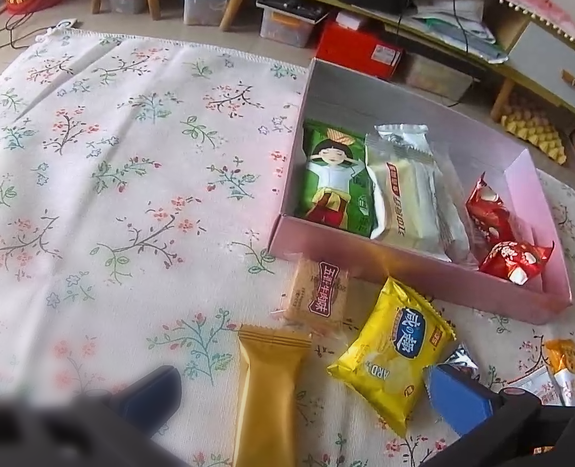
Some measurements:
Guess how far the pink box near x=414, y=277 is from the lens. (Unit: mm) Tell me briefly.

I'd say 254 millimeters.

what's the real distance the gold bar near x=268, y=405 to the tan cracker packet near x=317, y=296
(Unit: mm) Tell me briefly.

approx 69 millimeters

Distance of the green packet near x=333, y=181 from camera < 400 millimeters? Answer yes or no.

Yes

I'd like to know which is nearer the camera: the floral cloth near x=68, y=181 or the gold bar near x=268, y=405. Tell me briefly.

Looks like the gold bar.

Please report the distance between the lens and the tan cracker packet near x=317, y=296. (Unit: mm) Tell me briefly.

228 millimeters.

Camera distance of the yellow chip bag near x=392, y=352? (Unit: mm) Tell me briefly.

It's about 218 millimeters away.

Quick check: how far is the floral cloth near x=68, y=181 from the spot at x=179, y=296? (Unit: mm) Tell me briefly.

Best guess: 126 millimeters.

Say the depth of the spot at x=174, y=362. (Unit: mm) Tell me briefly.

Depth: 207 millimeters.

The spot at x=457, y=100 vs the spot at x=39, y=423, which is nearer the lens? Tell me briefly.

I'd say the spot at x=39, y=423.

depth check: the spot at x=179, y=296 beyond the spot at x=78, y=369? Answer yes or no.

Yes

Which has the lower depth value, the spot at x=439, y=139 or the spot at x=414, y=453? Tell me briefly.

The spot at x=414, y=453, by the look of it.

